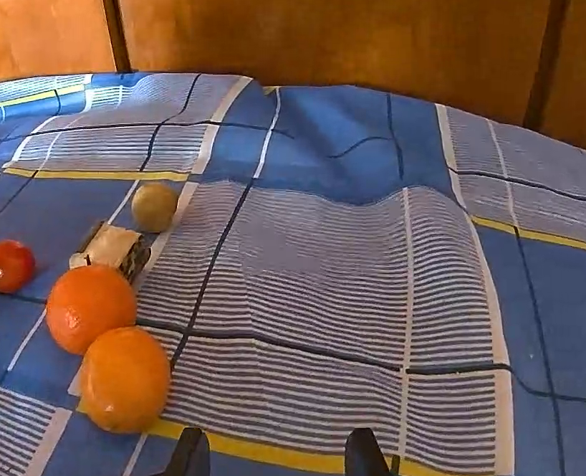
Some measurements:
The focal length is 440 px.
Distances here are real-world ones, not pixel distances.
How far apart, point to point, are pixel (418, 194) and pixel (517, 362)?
roughly 104 mm
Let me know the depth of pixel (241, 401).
roughly 156 mm
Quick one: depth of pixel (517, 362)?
roughly 170 mm
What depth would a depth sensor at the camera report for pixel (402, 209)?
roughly 230 mm
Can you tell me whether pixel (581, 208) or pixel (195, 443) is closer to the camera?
pixel (195, 443)
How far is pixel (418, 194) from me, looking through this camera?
roughly 234 mm
